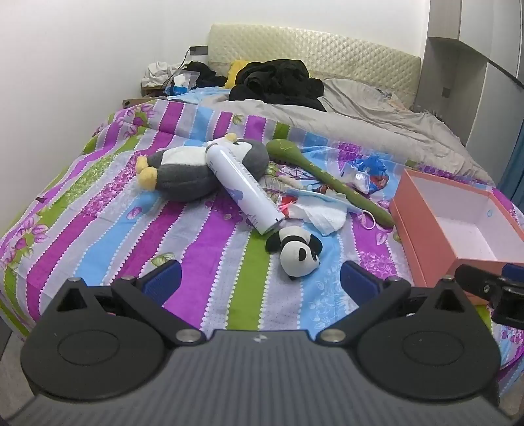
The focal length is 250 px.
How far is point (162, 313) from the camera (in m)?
0.07
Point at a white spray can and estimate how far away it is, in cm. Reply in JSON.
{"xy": [244, 186], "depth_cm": 50.3}
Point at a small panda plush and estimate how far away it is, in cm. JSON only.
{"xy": [296, 250], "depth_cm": 39.6}
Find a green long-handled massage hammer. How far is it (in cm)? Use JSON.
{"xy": [314, 173], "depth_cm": 69.0}
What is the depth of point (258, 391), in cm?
4.0
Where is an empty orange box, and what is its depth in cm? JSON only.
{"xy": [458, 225], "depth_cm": 55.4}
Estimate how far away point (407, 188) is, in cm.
51.4
